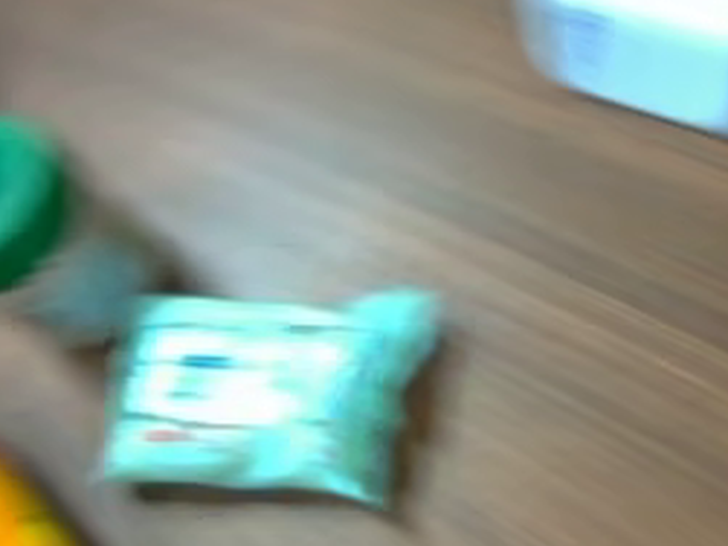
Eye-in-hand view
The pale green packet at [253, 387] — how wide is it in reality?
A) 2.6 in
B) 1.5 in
A) 2.6 in
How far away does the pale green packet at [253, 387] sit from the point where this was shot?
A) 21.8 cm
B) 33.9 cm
B) 33.9 cm
